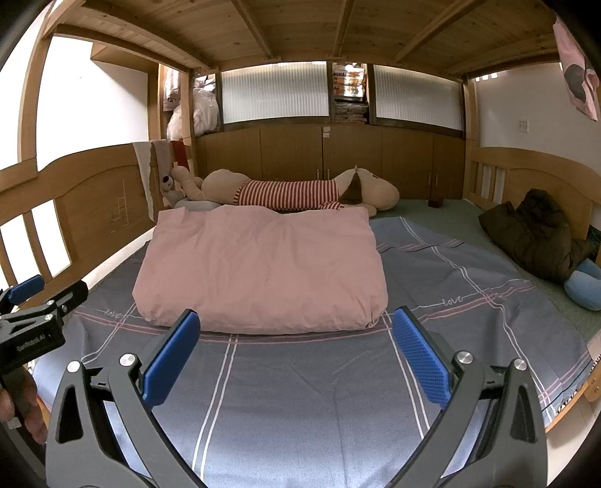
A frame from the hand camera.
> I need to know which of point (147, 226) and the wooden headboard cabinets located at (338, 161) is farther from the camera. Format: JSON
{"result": "wooden headboard cabinets located at (338, 161)"}
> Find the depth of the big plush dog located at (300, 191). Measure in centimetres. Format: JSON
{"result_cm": 115.2}
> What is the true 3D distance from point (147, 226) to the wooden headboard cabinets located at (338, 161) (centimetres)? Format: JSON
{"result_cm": 113.9}
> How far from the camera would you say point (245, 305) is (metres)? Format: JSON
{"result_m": 0.403}
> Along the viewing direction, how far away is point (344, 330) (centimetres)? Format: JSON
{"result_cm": 42.9}
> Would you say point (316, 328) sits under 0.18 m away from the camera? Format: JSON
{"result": false}
